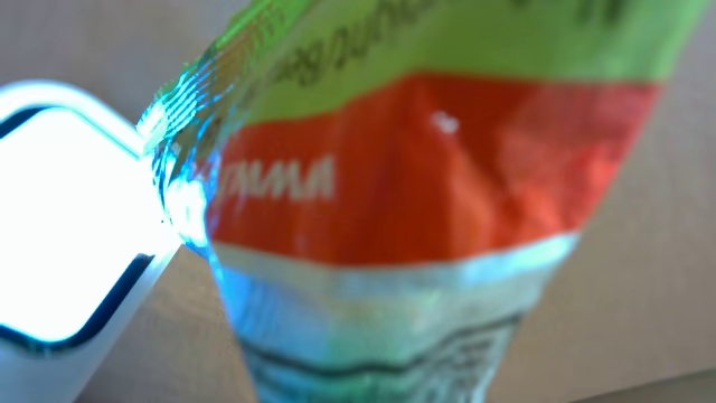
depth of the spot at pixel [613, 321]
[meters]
That's 0.429 meters.
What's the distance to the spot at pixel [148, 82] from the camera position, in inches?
8.4 inches.
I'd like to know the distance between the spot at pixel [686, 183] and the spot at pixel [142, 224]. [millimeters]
Best guess: 386 millimeters.
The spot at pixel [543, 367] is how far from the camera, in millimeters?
Its depth is about 494 millimeters.
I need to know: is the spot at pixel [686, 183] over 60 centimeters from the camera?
no
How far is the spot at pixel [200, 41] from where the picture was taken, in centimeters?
Its depth is about 20.2 centimeters.
